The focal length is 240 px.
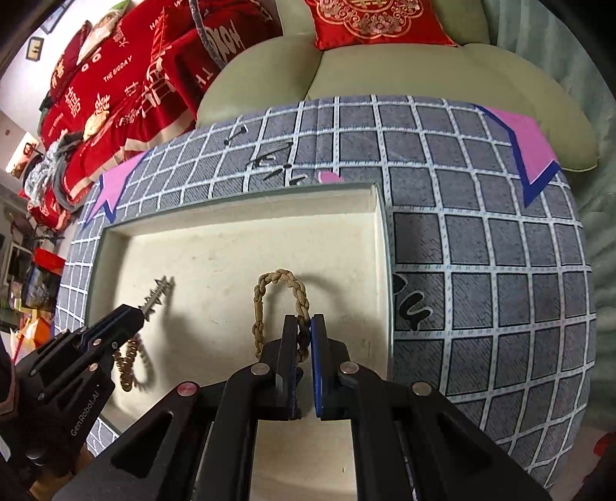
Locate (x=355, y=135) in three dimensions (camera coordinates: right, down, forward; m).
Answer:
(0.047, -0.112, 0.183)

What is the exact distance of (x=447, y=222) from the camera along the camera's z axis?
143mm

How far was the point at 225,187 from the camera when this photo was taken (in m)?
0.201

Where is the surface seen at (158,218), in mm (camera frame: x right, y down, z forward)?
(-127, -40, 181)

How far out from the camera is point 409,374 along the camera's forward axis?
0.122m

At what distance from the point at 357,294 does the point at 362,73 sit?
481mm

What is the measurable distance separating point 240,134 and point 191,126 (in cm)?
58.6

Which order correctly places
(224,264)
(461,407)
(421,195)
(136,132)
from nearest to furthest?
(461,407), (421,195), (224,264), (136,132)

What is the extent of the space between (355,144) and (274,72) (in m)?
0.379

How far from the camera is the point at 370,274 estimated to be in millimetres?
145

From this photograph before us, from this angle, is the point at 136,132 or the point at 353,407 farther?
the point at 136,132

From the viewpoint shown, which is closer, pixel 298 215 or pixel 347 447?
pixel 347 447

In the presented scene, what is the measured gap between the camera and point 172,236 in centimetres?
20.1

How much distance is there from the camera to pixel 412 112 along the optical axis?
177 mm

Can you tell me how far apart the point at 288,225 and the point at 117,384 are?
248 millimetres

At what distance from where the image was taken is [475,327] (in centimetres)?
11.9

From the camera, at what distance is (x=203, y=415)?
5.9 centimetres

